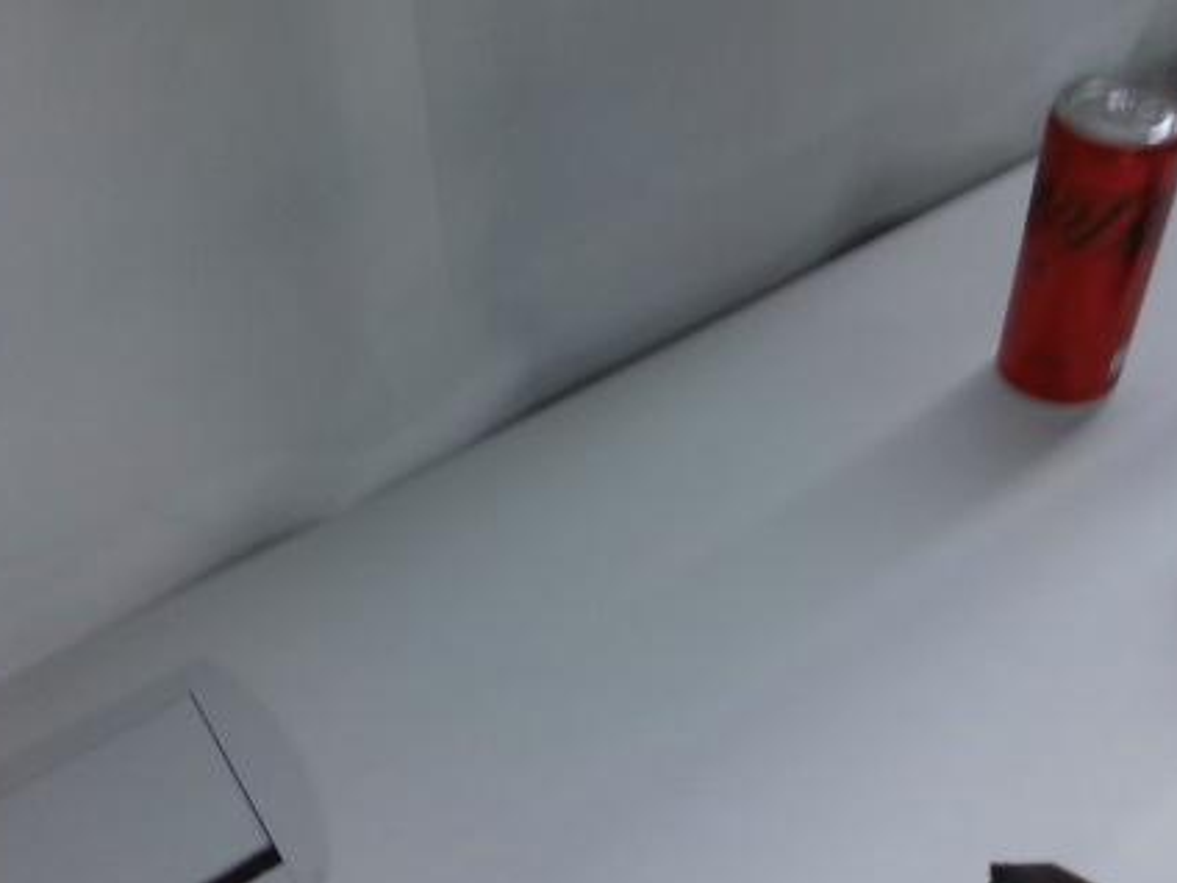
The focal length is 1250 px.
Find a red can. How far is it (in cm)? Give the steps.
Location: (1117, 123)
Endpoints: (1041, 398), (1134, 81)
Size in pixels = √((1134 - 1041)² + (398 - 81)²) = 330 px
True size ≈ 13.4 cm
Depth = focal length × true size / size in pixels = 1250 × 13.4 / 330 = 50.8 cm
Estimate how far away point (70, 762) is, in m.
0.50
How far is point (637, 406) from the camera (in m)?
0.58
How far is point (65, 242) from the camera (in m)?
0.41
